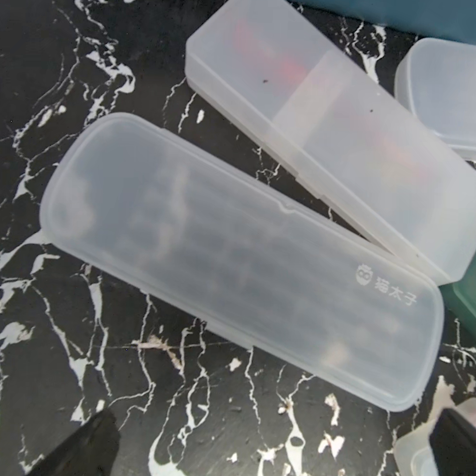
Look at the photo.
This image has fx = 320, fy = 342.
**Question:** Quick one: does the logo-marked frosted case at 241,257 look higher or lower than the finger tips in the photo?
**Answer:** higher

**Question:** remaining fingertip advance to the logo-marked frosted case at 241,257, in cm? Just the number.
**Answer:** 9

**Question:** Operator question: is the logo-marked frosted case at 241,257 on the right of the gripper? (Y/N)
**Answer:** N

